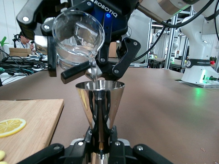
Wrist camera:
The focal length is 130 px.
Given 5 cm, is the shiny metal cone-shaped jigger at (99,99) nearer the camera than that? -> no
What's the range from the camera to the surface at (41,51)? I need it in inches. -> 6.5 in
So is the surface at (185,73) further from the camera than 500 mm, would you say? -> yes
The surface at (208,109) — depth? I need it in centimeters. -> 43.9 cm
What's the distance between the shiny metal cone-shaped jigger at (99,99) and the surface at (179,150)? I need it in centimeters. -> 21.8 cm
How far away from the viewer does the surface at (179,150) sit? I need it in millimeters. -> 243 mm
